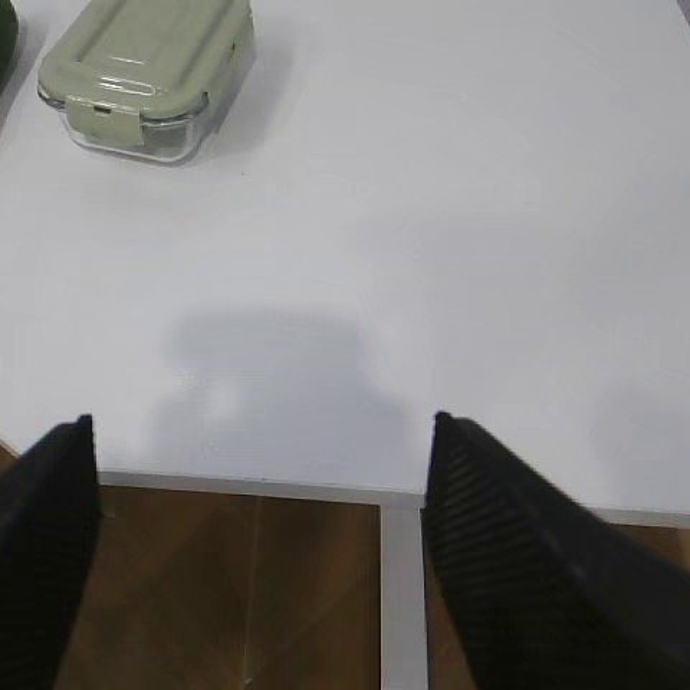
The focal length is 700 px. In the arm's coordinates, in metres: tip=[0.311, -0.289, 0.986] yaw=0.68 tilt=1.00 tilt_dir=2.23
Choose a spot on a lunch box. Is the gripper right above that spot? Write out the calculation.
Lunch box: pixel (147, 74)
Spot straight below the gripper: (242, 644)
Gap right in the image ≈ -0.053 m
Gap up in the image ≈ 0.294 m
Image right, in the arm's axes = (cos(yaw), sin(yaw)) = (cos(0.68), sin(0.68)) = (0.778, 0.629)
Image up, in the arm's axes = (-sin(yaw), cos(yaw)) = (-0.629, 0.778)
Move = gap right × image right + gap up × image up = -0.053 × (0.778, 0.629) + 0.294 × (-0.629, 0.778) = (-0.226, 0.195) m
Target = tip + move = (0.311, -0.289) + (-0.226, 0.195) = (0.085, -0.094) m
Length of the move = √((-0.226)² + 0.195²) = 0.298 m
Lined up (within 0.02 m)? 0.298 ≥ 0.02, so no
